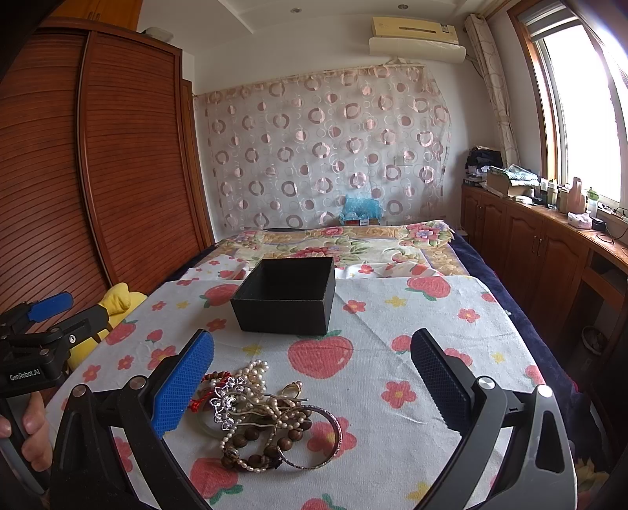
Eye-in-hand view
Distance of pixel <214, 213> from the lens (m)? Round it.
2.34
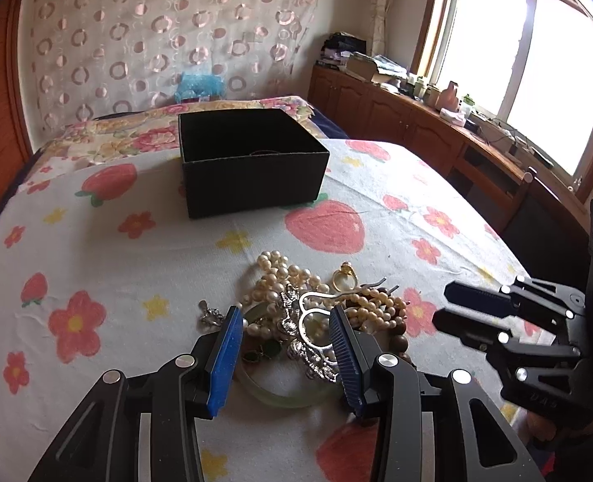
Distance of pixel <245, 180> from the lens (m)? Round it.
0.20
